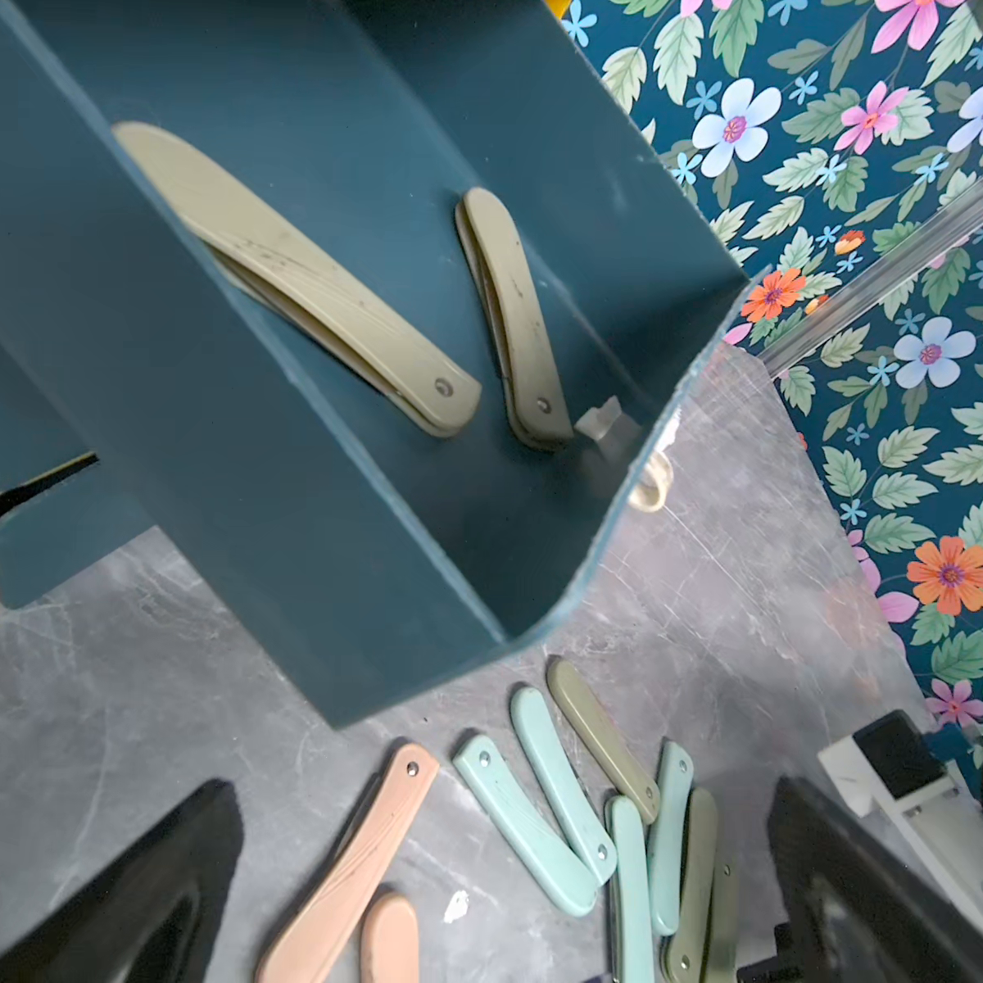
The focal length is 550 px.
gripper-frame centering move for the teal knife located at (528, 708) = right by 0.7 cm, then down by 14.8 cm
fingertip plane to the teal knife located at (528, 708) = 16.0 cm
